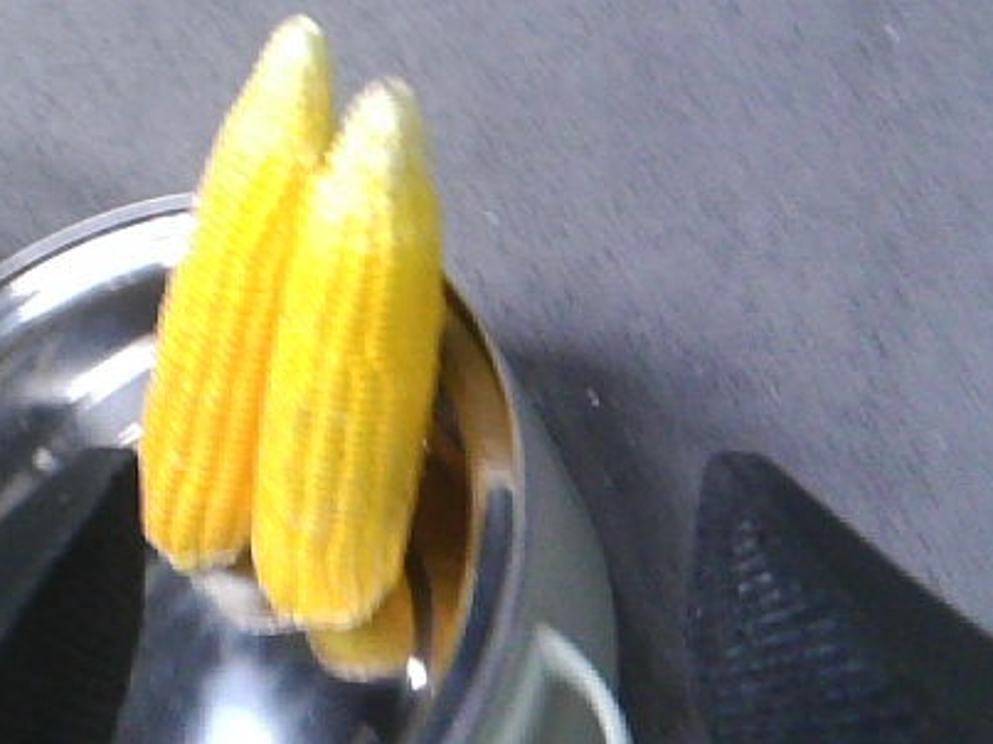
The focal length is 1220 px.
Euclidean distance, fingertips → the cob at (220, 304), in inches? about 9.7 inches
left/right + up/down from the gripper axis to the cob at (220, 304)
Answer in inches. left: 2.2 inches and down: 3.0 inches
